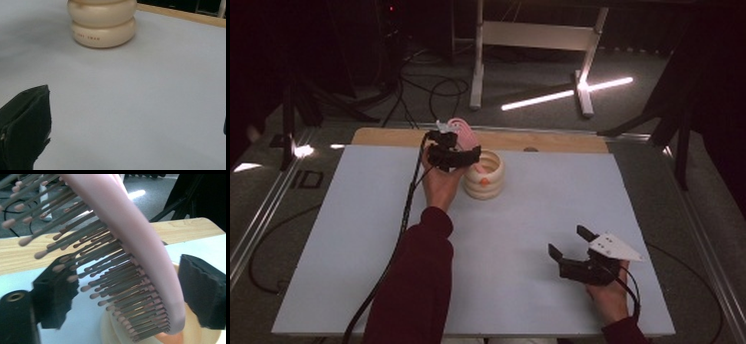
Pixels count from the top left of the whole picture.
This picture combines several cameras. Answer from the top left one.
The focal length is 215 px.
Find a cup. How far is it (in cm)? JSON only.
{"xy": [102, 9], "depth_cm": 27.9}
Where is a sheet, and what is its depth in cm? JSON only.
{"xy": [154, 96], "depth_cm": 23.4}
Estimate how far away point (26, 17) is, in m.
0.432
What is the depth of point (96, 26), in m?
0.292
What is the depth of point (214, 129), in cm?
19.6
